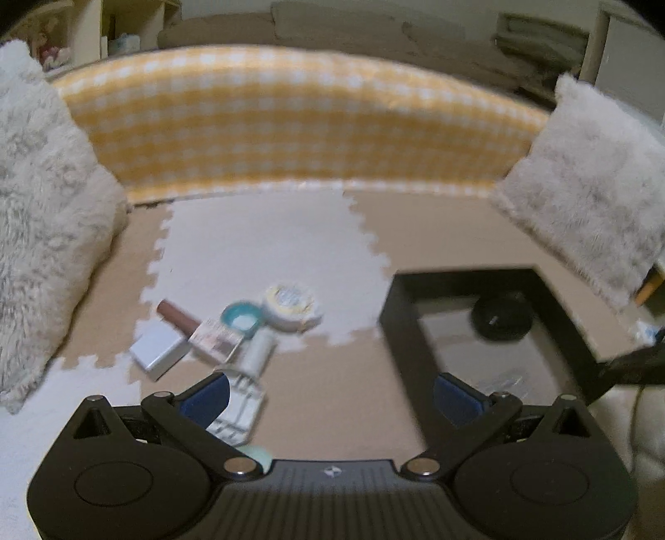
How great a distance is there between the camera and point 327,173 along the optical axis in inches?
19.11

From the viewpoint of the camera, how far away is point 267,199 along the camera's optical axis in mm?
462

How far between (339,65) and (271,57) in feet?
0.312

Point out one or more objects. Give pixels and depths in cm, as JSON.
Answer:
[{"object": "white tube", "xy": [258, 357], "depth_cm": 25.8}]

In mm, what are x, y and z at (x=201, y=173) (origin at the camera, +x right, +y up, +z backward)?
(-206, 204, -431)

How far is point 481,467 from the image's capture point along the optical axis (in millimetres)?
56

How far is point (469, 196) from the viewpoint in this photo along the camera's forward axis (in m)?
0.566

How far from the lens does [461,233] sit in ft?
1.529

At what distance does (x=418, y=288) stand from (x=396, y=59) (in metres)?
1.505

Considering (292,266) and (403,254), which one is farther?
(403,254)

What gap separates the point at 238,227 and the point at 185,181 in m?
0.147

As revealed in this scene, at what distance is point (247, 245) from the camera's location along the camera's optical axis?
0.382 m

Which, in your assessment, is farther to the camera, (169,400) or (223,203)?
(223,203)

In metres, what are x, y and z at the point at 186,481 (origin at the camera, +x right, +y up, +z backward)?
(-0.030, -0.037, -0.051)

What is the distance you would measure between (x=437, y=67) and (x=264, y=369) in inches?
68.39

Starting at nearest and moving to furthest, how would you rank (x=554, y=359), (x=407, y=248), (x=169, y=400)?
1. (x=169, y=400)
2. (x=554, y=359)
3. (x=407, y=248)

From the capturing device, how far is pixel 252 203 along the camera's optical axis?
44.9cm

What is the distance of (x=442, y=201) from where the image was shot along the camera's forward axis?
53.5 centimetres
